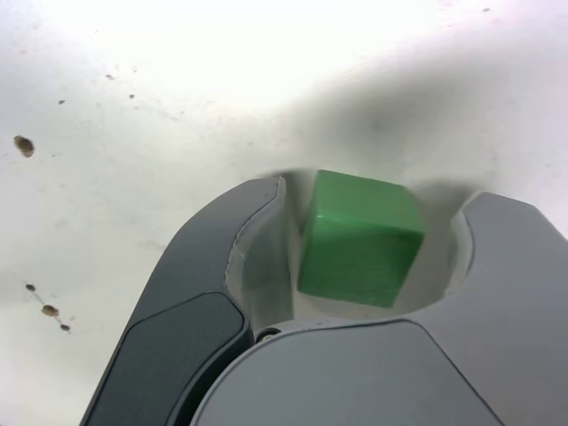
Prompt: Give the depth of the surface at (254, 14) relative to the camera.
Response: 128 mm

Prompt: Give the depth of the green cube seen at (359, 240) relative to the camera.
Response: 124 mm

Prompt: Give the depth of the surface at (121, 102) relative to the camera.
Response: 150 mm

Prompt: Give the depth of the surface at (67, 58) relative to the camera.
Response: 142 mm

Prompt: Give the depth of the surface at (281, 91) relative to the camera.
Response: 141 mm

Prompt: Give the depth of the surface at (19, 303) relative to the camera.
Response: 226 mm

